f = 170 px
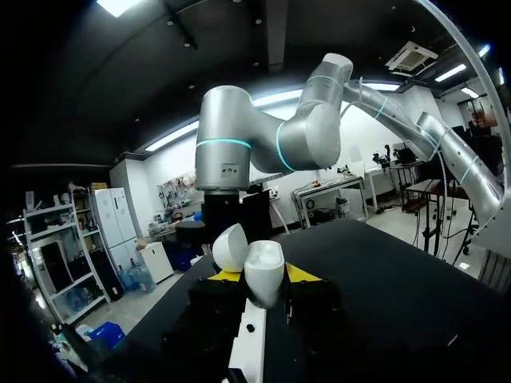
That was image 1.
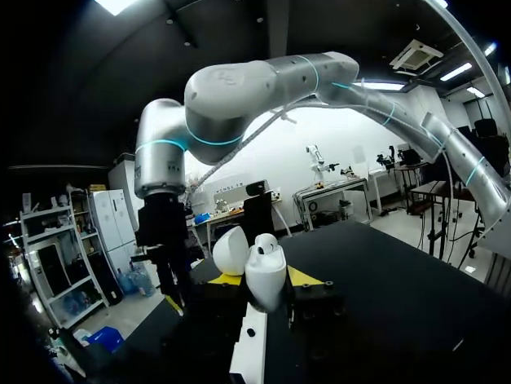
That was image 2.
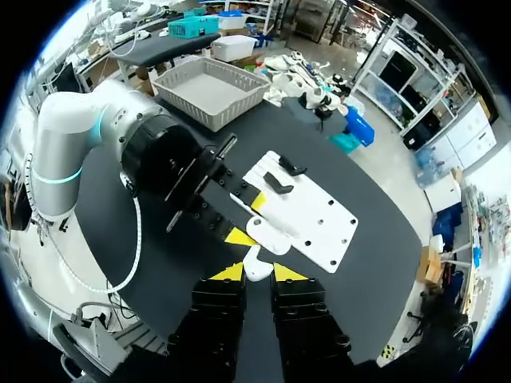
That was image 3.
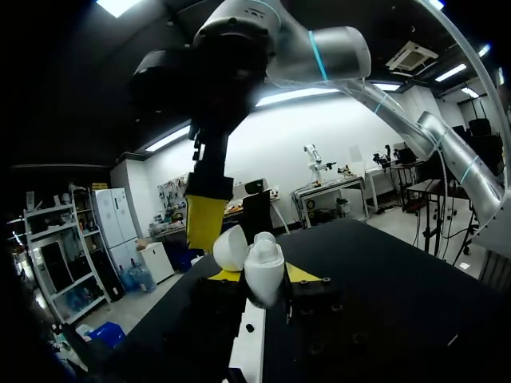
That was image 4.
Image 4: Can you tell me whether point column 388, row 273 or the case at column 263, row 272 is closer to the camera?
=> The case at column 263, row 272
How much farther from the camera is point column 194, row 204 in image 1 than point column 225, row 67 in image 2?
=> 3.01 m
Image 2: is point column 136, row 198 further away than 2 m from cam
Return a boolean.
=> True
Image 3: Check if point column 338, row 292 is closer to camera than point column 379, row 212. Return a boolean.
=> True
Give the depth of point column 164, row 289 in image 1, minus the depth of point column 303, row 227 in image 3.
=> 1.54 m
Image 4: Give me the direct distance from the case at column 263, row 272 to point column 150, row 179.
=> 4.28 m
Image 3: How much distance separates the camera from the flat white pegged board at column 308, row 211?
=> 0.38 m
